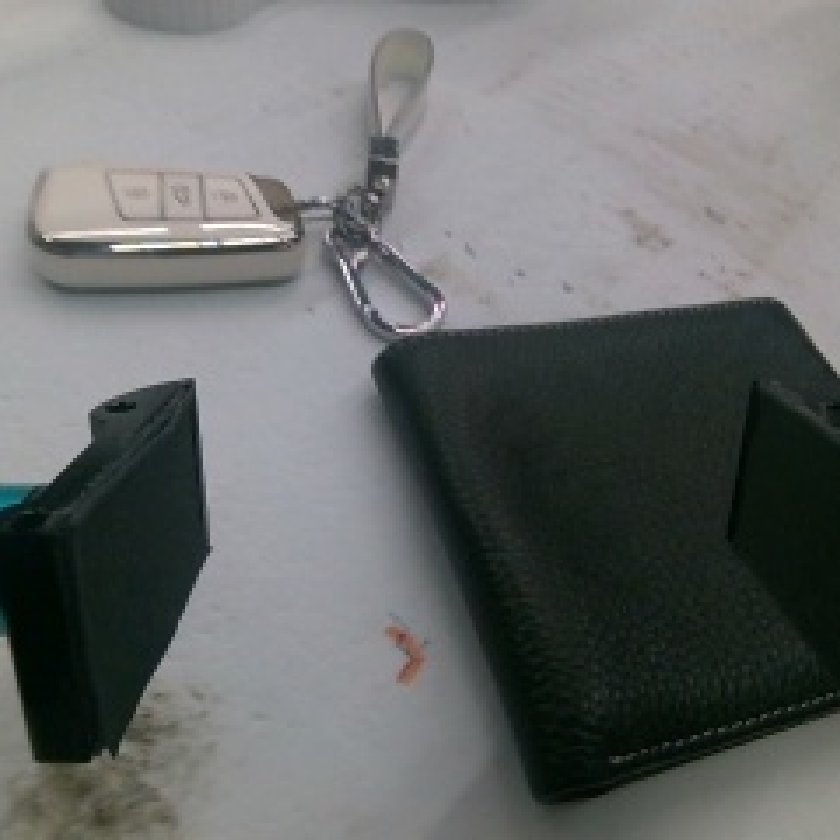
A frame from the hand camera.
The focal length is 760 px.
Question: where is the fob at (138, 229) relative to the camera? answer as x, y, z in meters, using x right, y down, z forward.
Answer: -0.065, -0.047, 0.186

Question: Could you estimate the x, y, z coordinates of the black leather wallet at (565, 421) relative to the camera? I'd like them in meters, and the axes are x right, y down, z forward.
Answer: 0.035, 0.000, 0.166

